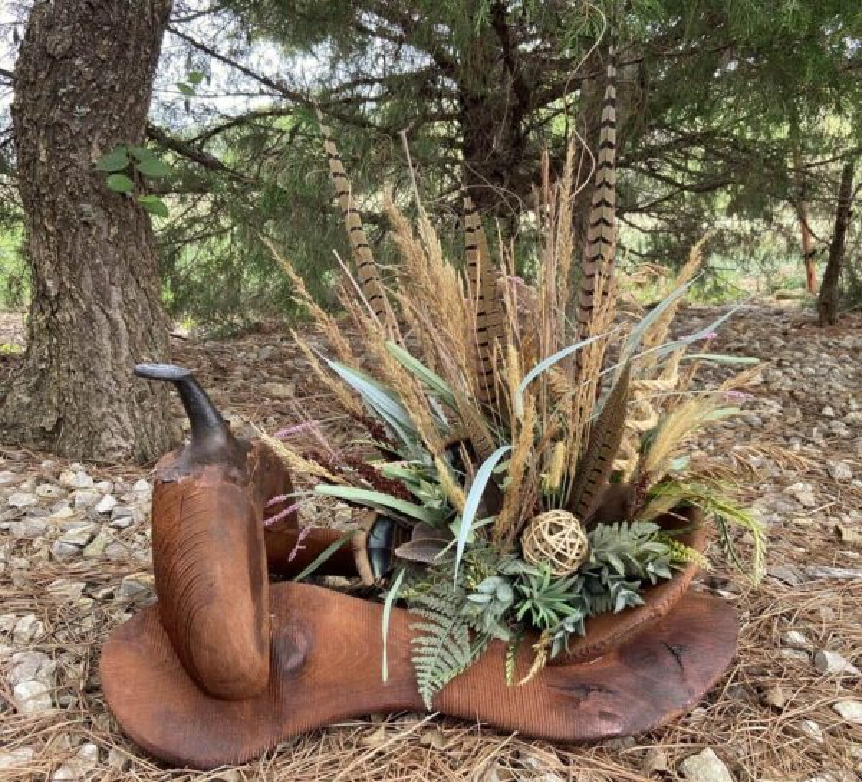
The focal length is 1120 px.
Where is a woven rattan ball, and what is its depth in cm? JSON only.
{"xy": [555, 542], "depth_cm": 103.1}
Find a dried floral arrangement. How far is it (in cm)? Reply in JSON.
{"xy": [513, 433], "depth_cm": 102.6}
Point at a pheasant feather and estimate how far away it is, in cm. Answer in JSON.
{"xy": [599, 219], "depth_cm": 102.4}
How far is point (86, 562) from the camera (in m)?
1.380
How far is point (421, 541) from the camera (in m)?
1.079
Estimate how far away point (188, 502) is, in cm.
102.0
